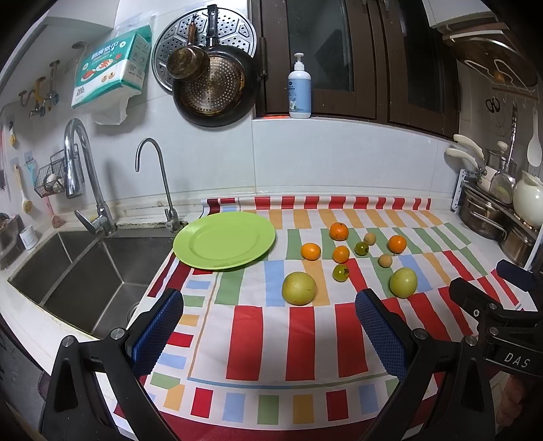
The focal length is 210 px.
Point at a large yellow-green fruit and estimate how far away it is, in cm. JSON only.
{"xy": [298, 291], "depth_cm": 27.6}
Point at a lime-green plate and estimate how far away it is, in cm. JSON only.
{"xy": [221, 241], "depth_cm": 44.7}
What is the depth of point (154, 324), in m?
0.07
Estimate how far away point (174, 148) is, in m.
0.52
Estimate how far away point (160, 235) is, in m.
0.52
